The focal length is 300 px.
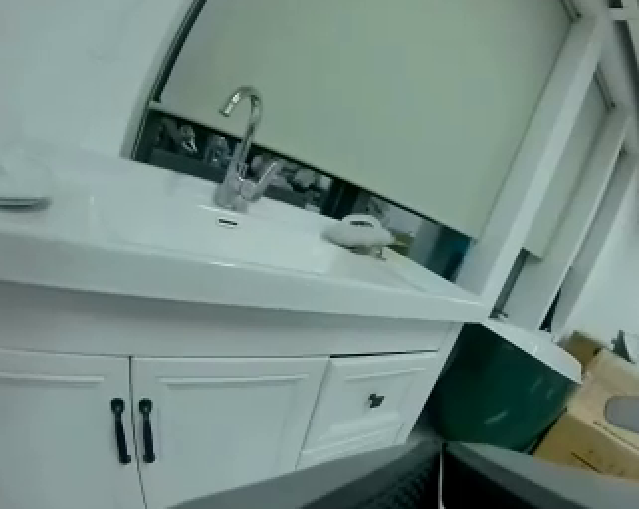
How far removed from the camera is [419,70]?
1.078 m

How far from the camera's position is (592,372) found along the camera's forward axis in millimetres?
1050

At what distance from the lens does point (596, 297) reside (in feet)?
8.584

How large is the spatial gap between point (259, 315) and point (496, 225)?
4.954ft

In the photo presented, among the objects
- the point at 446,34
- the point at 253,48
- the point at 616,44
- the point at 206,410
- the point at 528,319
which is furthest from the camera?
the point at 528,319

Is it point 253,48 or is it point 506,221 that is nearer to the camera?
point 253,48

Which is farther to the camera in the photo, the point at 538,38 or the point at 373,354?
the point at 538,38

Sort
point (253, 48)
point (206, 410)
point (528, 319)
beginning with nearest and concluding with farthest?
1. point (206, 410)
2. point (253, 48)
3. point (528, 319)

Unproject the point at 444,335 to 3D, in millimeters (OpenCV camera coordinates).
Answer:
(280, 186, 633)

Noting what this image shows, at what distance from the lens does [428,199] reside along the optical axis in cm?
132.9

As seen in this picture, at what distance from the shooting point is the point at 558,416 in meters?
0.838

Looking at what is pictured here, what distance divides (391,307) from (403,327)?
11.0 cm

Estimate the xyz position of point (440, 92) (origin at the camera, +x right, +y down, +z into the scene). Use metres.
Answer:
(0.460, -0.708, 1.148)

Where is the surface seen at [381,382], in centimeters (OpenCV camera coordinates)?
(11.7, 26.9, 58.9)

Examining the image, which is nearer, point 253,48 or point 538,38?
point 253,48

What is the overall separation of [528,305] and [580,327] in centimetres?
167.2

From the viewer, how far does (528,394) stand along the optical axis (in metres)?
0.839

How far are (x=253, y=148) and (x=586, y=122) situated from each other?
235.8 cm

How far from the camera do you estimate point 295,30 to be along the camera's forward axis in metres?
0.897

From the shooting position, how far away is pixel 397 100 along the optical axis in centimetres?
109.9

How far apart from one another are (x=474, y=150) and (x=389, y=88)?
56.6cm

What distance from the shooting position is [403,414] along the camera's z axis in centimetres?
67.6

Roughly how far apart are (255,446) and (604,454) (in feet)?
4.231
